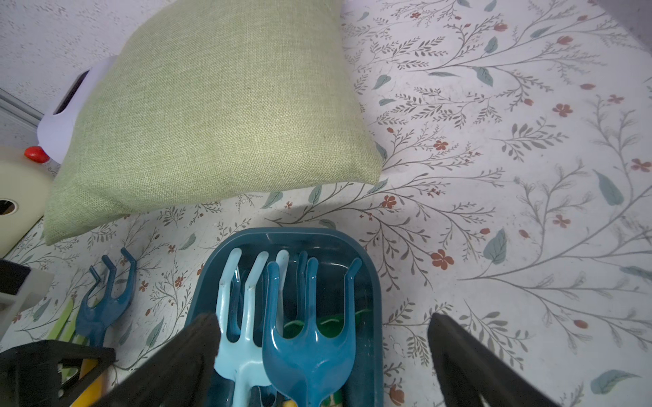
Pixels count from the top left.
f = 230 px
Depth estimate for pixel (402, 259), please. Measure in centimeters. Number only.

23.3

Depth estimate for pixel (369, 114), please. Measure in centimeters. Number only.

32.1

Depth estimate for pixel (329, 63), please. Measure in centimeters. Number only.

24.1

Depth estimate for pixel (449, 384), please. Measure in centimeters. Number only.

8.3

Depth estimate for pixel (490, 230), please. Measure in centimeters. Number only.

22.2

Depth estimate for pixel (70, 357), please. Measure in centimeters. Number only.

21.8

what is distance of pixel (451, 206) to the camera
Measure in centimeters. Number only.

24.1

